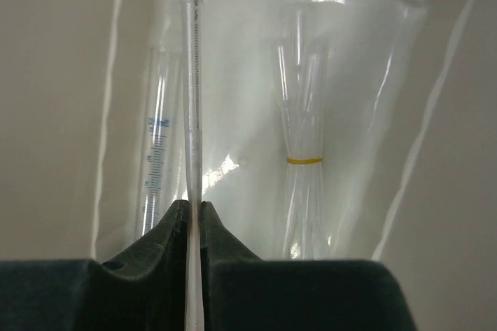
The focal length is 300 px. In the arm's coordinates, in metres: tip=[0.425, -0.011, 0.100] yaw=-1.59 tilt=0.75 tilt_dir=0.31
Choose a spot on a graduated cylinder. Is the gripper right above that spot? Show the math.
Graduated cylinder: pixel (156, 155)
Spot straight below the gripper: (232, 177)
Gap right in the image ≈ -0.061 m
Gap up in the image ≈ 0.015 m
Image right, in the arm's axes = (cos(yaw), sin(yaw)) = (cos(-1.59), sin(-1.59)) = (-0.019, -1.000)
Image up, in the arm's axes = (-sin(yaw), cos(yaw)) = (1.000, -0.019)
Move = gap right · image right + gap up · image up = -0.061 · (-0.019, -1.000) + 0.015 · (1.000, -0.019) = (0.016, 0.061) m
Target = tip + move = (0.425, -0.011) + (0.016, 0.061) = (0.441, 0.050) m
Distance to move = √(0.016² + 0.061²) = 0.063 m
Lined up (within 0.02 m)? 0.063 ≥ 0.02, so no
